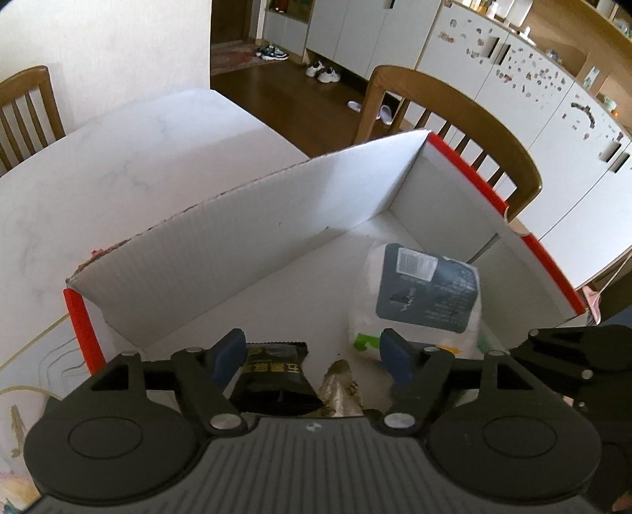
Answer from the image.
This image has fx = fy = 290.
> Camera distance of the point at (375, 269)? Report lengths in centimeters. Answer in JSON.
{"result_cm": 20.1}
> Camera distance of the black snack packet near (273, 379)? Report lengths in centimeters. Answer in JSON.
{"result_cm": 15.5}
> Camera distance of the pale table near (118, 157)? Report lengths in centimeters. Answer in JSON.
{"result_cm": 28.7}
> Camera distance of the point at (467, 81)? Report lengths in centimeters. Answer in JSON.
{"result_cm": 127.0}
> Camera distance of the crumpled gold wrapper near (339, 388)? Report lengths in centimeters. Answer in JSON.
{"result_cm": 16.8}
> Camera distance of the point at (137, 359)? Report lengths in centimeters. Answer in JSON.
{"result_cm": 8.4}
